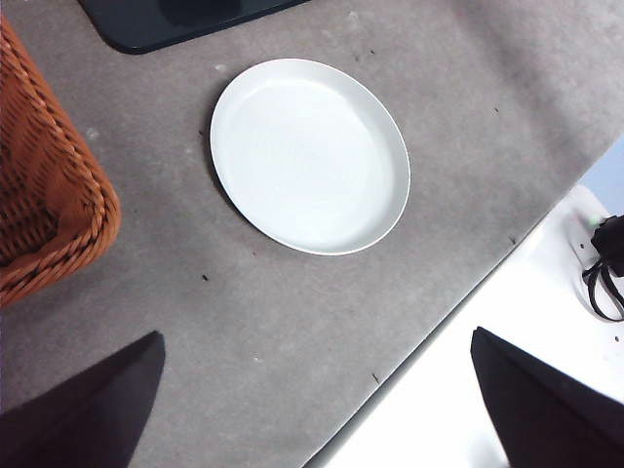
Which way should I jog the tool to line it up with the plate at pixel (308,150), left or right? From the hand's current position, the plate at pixel (308,150) is to the left.
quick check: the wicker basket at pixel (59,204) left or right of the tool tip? Relative to the end effector, the wicker basket at pixel (59,204) falls on the left.
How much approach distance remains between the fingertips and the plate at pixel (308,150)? The remaining forward travel before the fingers are even with the plate at pixel (308,150) is 0.297 m.
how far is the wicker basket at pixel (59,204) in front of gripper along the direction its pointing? The forward offset of the wicker basket at pixel (59,204) from the gripper's fingertips along the tool axis is 0.170 m.
